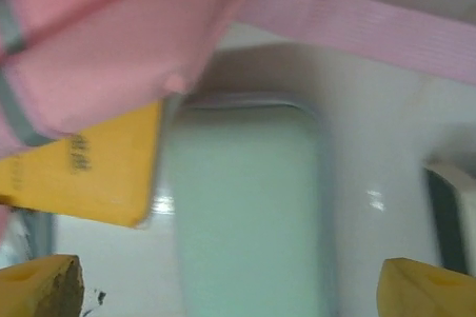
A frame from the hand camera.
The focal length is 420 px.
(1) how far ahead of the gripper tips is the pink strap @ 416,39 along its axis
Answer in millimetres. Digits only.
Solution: 136
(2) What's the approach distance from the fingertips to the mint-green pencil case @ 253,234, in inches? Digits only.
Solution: 3.2
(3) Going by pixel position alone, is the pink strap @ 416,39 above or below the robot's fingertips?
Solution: above
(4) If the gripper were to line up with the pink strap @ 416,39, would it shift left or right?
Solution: right
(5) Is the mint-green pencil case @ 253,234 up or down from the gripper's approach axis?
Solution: down
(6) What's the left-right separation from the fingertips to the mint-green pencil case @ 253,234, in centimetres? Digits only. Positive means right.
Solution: 1.1
